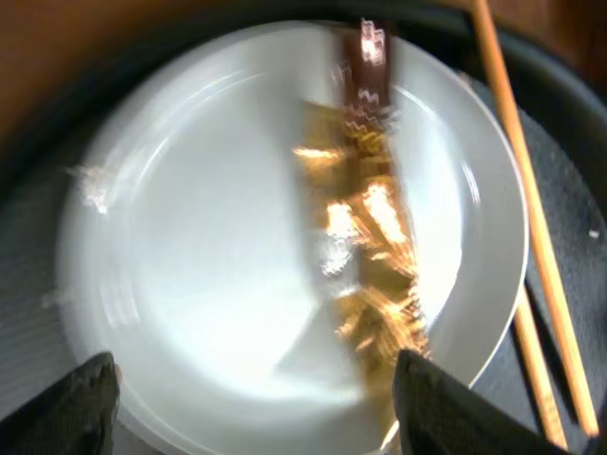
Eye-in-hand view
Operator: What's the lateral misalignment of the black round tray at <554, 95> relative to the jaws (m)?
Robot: right by 0.133
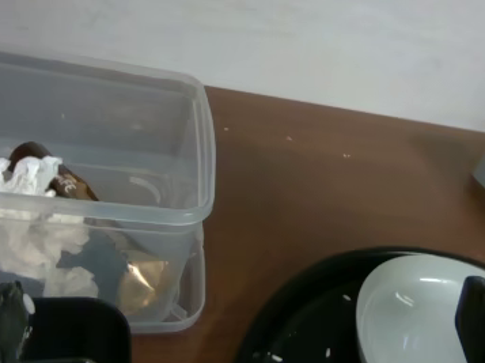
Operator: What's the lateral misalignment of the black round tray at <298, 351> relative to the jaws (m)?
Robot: right by 0.033
